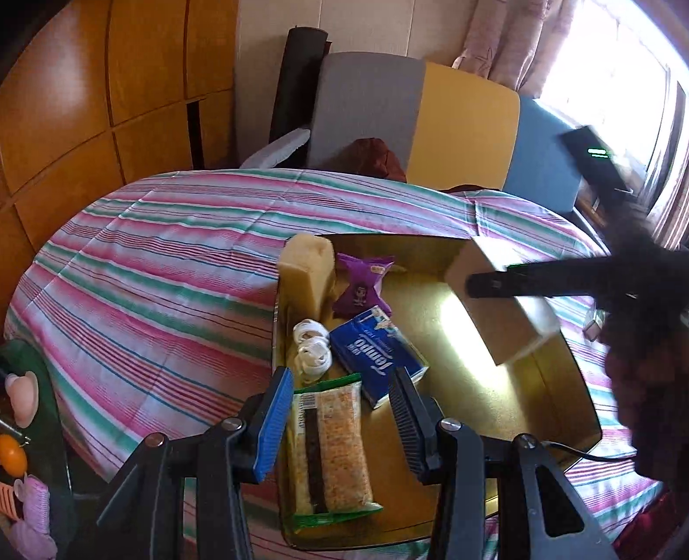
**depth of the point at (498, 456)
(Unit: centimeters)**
about 6.0 centimeters

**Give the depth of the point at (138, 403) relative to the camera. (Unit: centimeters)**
about 17.1 centimeters

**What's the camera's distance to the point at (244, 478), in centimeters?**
about 5.8 centimeters

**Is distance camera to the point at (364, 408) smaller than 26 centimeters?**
yes

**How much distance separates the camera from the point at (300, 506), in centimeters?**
about 12.4 centimeters

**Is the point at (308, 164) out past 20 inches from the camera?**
yes

